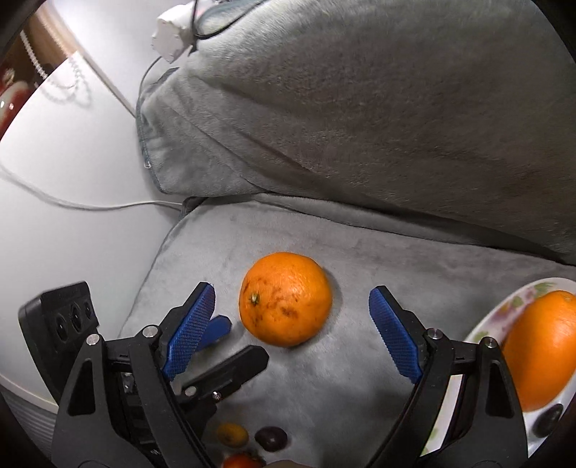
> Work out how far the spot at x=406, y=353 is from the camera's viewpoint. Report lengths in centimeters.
Somewhere near 6.7 cm.
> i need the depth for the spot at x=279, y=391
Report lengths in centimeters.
Close to 14.4 cm.
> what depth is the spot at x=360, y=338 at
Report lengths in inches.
It's roughly 5.6 in from the lens.
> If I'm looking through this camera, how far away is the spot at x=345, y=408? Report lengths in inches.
The camera is 4.6 in from the spot at x=345, y=408.
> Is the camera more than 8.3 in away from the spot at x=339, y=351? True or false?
false
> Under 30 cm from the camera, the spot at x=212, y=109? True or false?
true
